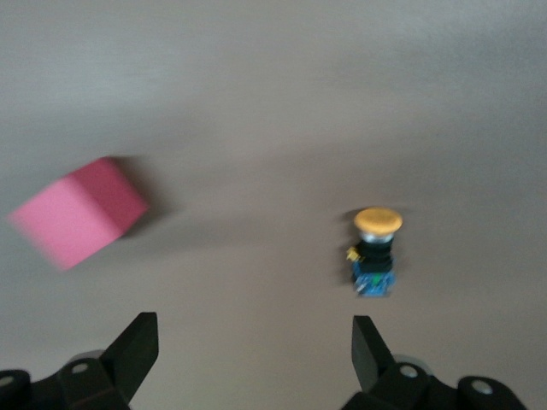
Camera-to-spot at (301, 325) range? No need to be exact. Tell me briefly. Looks like 36 centimeters.
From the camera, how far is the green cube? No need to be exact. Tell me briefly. The camera can't see the green cube from here.
